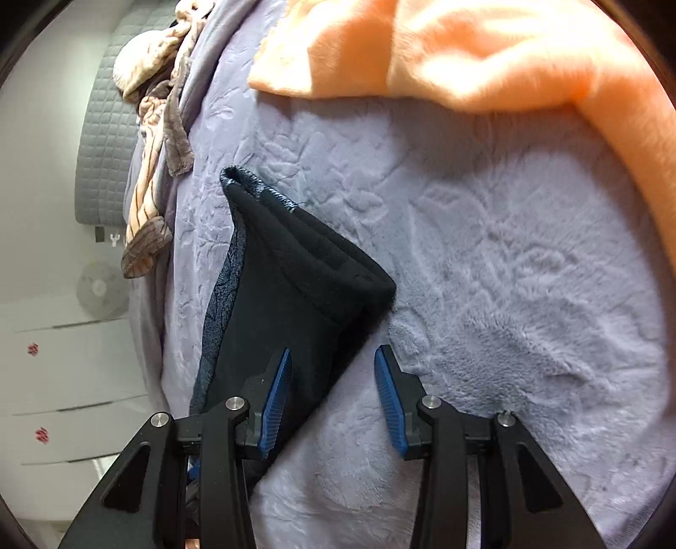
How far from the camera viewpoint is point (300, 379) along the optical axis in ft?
0.446

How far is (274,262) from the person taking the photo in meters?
0.144

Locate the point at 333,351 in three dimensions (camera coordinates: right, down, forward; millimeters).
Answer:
(1, 32, 125)

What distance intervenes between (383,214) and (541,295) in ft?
0.233

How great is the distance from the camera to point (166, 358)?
20.04 inches

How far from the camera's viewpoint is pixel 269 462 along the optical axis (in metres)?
0.185

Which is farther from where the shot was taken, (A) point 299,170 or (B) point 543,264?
(A) point 299,170

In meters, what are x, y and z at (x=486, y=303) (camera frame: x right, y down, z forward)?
(0.048, 0.005, 0.071)

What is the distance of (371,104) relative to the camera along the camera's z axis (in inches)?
3.91

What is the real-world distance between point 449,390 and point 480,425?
19mm

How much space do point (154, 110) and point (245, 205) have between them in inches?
23.25

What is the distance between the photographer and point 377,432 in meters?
0.105

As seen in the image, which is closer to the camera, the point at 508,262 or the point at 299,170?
the point at 508,262

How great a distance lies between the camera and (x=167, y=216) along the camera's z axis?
350mm

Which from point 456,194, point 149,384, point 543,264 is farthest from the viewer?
point 149,384

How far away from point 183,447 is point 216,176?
227mm

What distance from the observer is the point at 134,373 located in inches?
53.26

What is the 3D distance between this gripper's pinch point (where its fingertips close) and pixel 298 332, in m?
0.023

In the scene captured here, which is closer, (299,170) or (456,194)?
(456,194)

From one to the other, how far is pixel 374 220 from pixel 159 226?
1.233 ft

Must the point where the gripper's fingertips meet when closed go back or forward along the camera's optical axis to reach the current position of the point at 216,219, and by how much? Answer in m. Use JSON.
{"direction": "forward", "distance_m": 0.086}

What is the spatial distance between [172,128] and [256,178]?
0.230 meters

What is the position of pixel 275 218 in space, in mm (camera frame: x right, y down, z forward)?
(-30, -36, 131)

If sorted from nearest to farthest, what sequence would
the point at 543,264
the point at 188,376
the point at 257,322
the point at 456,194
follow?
1. the point at 543,264
2. the point at 456,194
3. the point at 257,322
4. the point at 188,376

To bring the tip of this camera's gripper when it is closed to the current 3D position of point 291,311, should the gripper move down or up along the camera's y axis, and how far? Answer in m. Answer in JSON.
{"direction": "up", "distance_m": 0.023}

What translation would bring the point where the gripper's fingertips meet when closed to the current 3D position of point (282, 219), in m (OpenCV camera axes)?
(-0.027, -0.071, 0.000)

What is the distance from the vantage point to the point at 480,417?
67 mm
